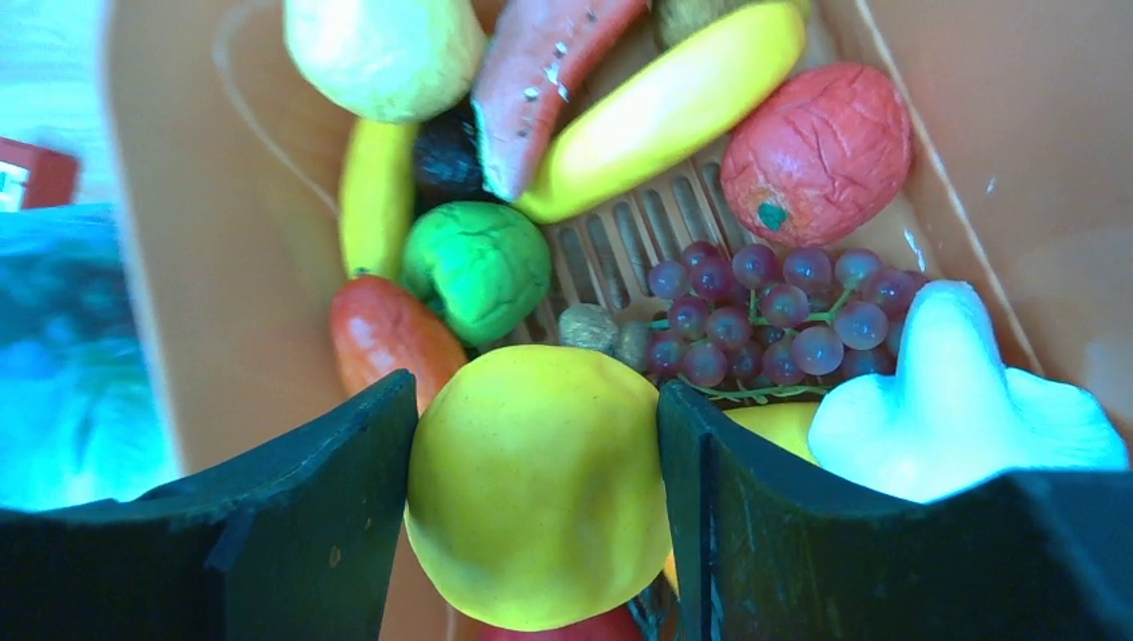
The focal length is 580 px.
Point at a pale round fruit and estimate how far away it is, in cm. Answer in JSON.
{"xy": [381, 47], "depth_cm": 22.8}
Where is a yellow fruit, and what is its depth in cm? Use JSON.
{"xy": [535, 516], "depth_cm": 11.7}
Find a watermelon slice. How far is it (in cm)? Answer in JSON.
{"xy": [540, 74], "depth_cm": 25.7}
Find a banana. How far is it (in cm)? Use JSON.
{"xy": [660, 100], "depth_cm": 22.1}
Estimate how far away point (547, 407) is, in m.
0.126
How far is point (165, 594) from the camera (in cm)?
5.7
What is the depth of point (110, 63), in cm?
20.6
